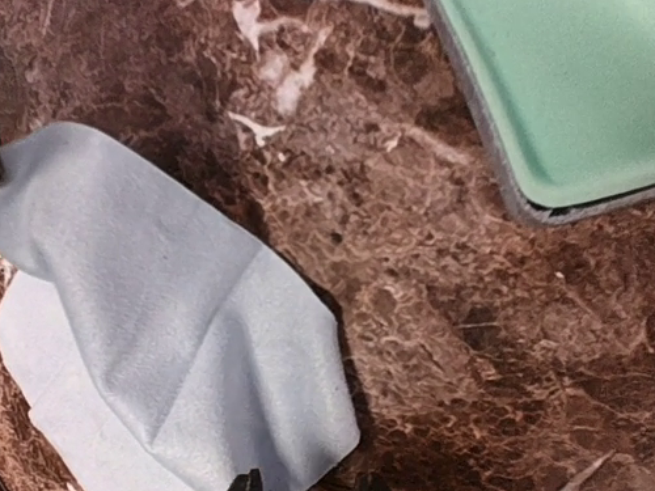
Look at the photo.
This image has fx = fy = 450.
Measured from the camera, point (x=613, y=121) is 9.1cm away.
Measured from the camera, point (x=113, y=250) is 9.2cm away.
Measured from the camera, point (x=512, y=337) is 9.7cm away.
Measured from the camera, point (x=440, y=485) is 9.7cm away.
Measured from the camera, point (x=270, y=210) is 11.4cm away.
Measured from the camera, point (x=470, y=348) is 9.9cm away.
